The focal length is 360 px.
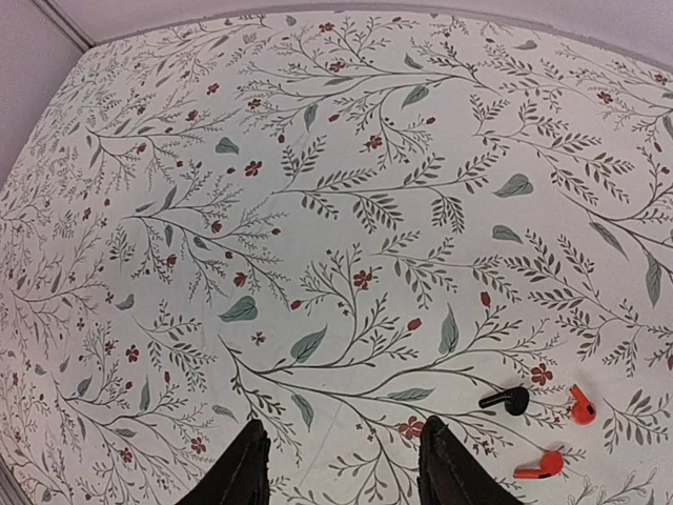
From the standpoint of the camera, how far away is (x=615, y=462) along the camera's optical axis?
6.22 inches

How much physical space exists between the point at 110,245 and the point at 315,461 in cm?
29.2

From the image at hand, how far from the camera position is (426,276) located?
236 mm

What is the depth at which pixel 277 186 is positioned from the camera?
0.955ft

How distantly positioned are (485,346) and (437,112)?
0.19 meters

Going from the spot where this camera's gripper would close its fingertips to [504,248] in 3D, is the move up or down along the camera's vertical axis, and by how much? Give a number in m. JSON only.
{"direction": "up", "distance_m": 0.053}

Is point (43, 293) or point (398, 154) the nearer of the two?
point (398, 154)

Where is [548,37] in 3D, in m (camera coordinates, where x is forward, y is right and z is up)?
(0.275, 0.213, 0.215)

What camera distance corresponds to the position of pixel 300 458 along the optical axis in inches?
8.50

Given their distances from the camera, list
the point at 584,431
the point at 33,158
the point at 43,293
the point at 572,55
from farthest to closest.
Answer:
the point at 33,158, the point at 43,293, the point at 572,55, the point at 584,431

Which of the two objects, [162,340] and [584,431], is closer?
[584,431]

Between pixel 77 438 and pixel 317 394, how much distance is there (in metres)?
0.27

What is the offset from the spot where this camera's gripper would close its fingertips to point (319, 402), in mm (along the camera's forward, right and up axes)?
(133, -14, -50)

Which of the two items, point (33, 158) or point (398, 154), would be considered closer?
point (398, 154)

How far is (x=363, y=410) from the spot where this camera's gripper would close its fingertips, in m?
0.14

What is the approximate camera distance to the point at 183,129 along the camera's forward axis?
0.35m

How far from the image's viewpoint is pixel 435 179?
0.843 feet

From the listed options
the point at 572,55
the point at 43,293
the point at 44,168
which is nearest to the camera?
the point at 572,55

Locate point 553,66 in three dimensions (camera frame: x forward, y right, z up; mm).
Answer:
(262, 201, 171)

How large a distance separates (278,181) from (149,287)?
15.2 cm

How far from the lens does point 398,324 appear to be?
231mm

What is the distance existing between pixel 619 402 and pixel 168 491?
346 millimetres

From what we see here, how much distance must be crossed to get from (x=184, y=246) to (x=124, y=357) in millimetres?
119

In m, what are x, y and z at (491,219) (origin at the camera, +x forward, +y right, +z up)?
(0.236, 0.108, 0.022)

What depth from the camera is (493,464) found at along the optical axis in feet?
0.60

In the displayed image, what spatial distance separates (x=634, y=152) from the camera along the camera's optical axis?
8.61 inches

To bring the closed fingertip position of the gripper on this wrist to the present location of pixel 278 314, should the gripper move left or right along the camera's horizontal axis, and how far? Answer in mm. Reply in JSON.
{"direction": "left", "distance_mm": 44}
